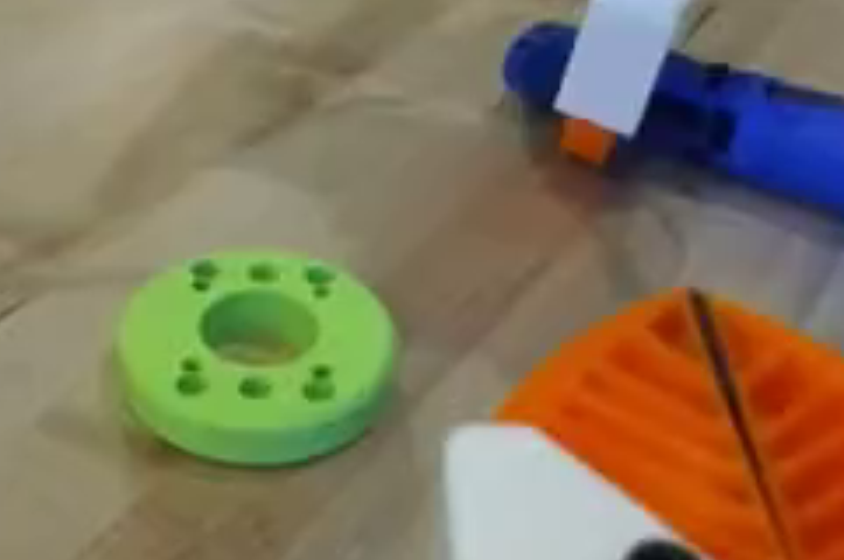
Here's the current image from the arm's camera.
Planning a pinch grasp on the round green disc seen at (257, 327): how wide is it?
A) 7 in
B) 2 in
C) 3 in
D) 1 in
C
